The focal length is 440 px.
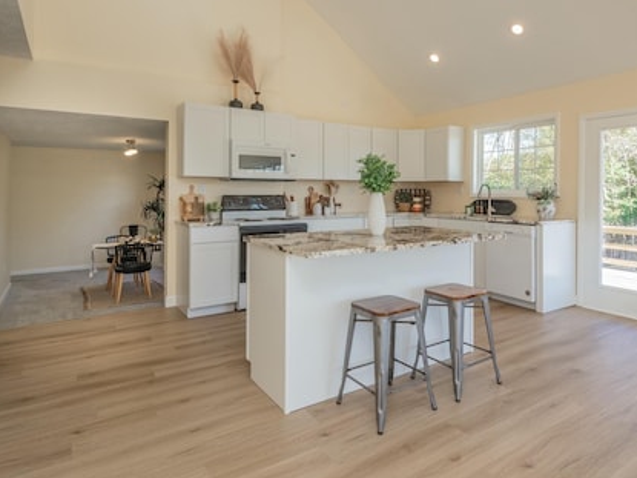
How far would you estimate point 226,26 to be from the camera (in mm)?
5063

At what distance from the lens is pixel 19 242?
737 cm

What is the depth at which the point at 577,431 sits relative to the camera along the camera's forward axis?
2289 millimetres

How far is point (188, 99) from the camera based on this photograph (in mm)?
5053

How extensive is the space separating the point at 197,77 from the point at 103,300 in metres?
2.76

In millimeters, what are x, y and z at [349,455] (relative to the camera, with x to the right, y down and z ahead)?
(168, 1030, 2236)

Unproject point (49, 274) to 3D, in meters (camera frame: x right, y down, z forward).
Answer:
(-4.01, 0.48, 7.46)

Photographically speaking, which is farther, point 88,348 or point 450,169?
point 450,169

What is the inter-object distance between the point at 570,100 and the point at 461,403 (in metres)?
3.52

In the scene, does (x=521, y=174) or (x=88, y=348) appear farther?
(x=521, y=174)

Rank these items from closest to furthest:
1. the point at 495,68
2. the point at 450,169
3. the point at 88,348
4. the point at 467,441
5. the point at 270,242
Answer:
the point at 467,441
the point at 270,242
the point at 88,348
the point at 495,68
the point at 450,169

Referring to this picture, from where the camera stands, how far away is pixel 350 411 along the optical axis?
2.66 m

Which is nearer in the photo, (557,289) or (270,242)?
(270,242)

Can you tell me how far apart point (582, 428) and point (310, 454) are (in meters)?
1.45

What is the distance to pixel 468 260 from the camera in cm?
330

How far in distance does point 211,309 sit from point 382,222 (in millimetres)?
2582

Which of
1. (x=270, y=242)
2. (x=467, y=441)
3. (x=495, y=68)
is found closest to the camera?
(x=467, y=441)

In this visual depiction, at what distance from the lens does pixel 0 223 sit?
581 centimetres

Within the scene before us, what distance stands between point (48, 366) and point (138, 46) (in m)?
3.15

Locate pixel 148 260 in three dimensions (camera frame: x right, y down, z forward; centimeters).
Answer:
(-206, 23, 591)

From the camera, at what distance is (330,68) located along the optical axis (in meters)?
5.82

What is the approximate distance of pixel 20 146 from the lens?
7321 millimetres

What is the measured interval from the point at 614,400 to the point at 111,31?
5.34 meters
